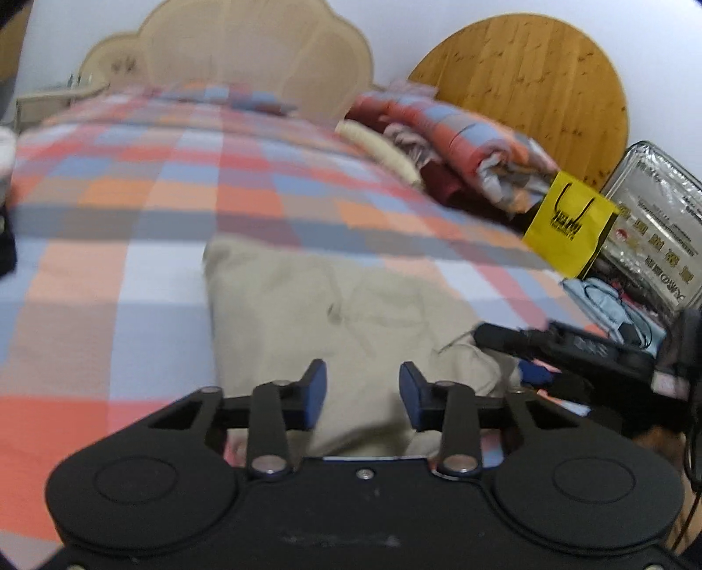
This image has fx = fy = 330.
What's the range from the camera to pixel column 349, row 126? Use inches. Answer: Looks like 47.5 inches.
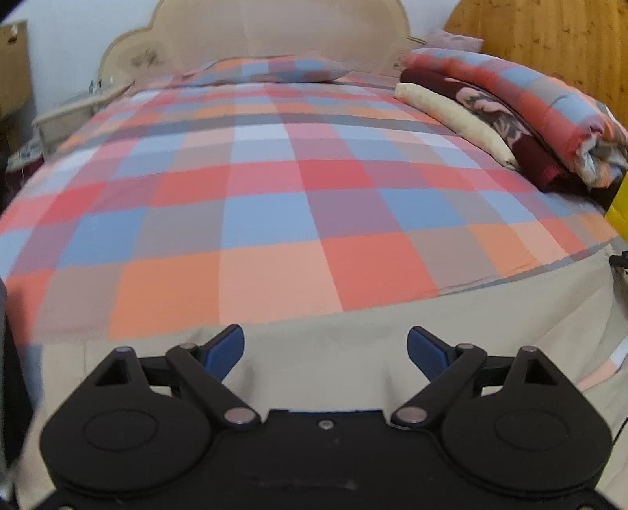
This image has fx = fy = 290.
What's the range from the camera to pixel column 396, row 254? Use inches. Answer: Looks like 12.6 inches.
